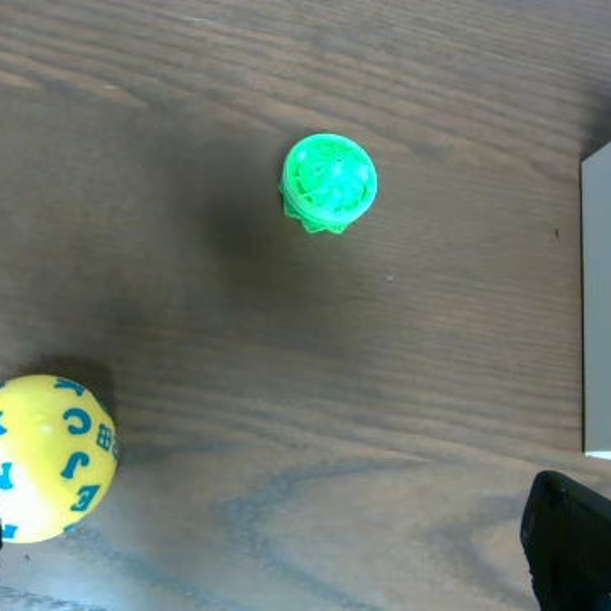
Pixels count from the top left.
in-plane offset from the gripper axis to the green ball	Right by 1.5in, up by 0.1in.
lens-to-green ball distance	11.4in.
